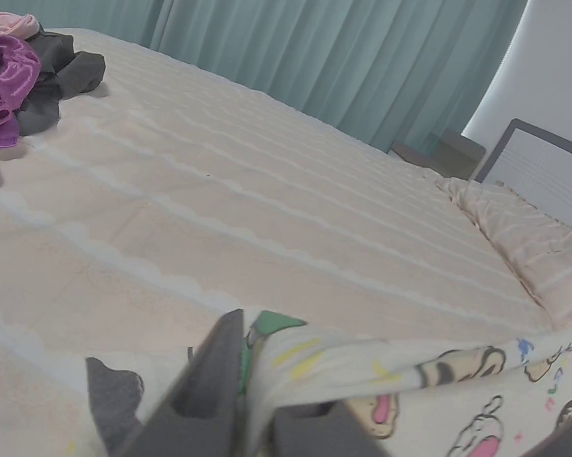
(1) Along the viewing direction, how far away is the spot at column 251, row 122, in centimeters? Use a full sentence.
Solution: In this image, the depth of the spot at column 251, row 122 is roughly 52.9 centimeters.
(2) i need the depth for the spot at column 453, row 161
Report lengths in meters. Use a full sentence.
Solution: Seen from the camera, the spot at column 453, row 161 lies at a depth of 1.262 meters.
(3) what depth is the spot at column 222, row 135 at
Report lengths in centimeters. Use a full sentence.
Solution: The camera is separated from the spot at column 222, row 135 by 38.7 centimeters.
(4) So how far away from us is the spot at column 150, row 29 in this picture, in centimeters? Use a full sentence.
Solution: The camera sees the spot at column 150, row 29 at a depth of 92.1 centimeters.
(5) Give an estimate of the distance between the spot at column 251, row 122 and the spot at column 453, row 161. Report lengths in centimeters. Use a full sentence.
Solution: A straight line from the spot at column 251, row 122 to the spot at column 453, row 161 would be 122.5 centimeters long.
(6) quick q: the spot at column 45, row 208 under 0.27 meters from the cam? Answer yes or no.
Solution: Yes.
